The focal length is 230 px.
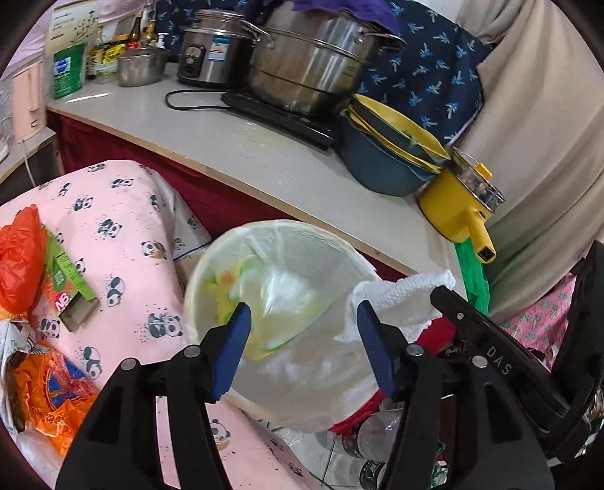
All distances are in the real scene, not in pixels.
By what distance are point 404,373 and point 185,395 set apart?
7.2 centimetres

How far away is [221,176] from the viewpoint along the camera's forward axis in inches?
12.32

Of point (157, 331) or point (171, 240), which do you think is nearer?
point (157, 331)

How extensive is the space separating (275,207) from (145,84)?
2.084ft

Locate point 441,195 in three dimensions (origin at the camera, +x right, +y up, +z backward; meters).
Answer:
(0.293, 0.105, -0.421)

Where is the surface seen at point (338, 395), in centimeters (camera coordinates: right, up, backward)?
(3.6, -15.3, -19.8)

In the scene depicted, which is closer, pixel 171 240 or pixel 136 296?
pixel 136 296

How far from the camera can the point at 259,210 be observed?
370 mm

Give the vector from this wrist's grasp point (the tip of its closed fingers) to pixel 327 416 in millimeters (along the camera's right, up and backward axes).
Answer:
(23, -122, -37)

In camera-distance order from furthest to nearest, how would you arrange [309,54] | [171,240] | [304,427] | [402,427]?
[171,240] → [309,54] → [304,427] → [402,427]

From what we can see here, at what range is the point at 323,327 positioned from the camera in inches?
15.10

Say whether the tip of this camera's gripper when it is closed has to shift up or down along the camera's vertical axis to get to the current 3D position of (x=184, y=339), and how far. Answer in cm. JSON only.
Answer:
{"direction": "down", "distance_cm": 5.1}

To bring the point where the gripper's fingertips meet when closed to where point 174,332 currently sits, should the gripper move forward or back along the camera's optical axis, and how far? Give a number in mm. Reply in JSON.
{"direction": "forward", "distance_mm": 52}

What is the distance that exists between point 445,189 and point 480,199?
82mm

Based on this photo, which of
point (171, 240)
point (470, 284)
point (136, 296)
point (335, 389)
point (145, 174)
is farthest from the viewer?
point (470, 284)

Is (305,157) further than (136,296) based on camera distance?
Yes

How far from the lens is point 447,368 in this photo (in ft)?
0.211

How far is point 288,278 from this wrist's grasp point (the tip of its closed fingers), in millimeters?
258

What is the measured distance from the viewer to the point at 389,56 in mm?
550

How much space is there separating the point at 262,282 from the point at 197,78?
1.959 ft

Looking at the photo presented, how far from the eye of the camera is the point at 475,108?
46.9 centimetres

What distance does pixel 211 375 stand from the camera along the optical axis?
0.066 metres

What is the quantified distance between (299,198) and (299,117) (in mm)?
234

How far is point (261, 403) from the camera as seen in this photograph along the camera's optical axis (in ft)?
0.558

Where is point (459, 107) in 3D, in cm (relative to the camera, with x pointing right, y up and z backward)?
(46.4, 40.8, -48.2)

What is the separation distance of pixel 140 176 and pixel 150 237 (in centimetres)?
13.4

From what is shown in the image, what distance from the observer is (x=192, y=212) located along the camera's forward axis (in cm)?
47.4
